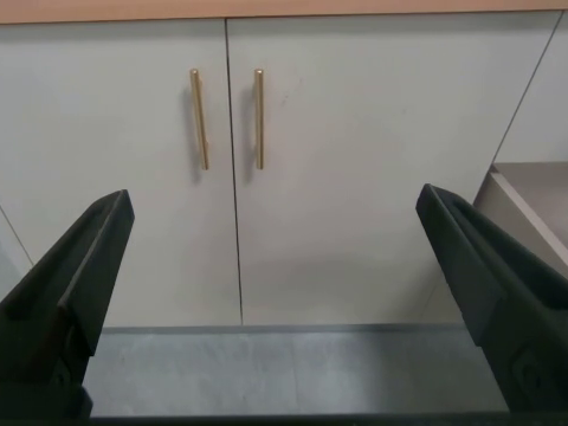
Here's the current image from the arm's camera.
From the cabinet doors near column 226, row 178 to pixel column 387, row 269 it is 38cm.
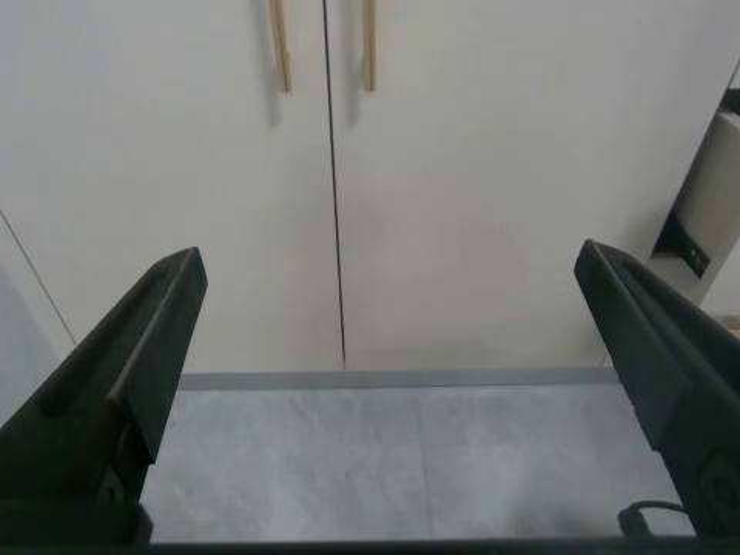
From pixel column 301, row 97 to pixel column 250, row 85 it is 5cm.
